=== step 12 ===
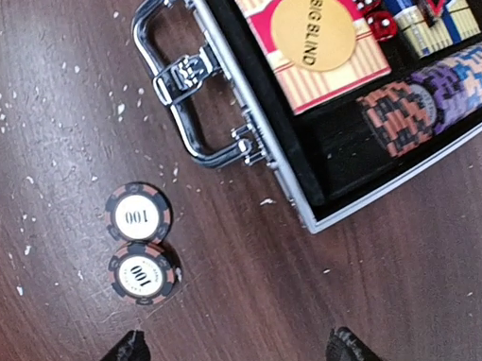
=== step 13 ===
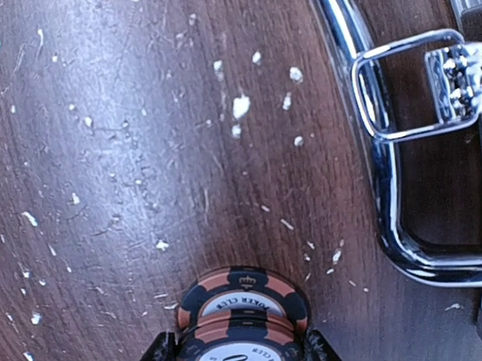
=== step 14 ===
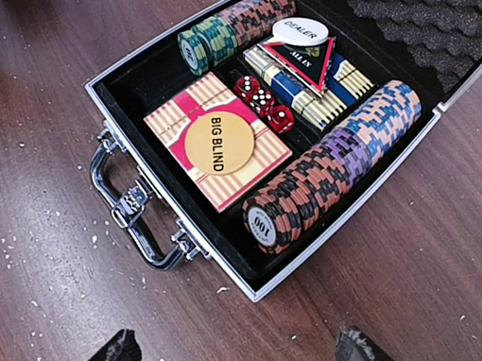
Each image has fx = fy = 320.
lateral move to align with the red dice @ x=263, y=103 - 1.9 centimetres to the right
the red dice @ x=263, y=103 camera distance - 23.6 centimetres
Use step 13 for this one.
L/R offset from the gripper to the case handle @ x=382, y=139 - 2.9 centimetres to the right
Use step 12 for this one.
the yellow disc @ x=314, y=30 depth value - 15.6 centimetres
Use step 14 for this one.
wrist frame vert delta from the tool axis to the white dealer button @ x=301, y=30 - 9.9 centimetres up
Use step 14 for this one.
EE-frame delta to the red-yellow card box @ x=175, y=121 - 4.5 centimetres to the left / 3.2 centimetres up / 16.1 centimetres forward
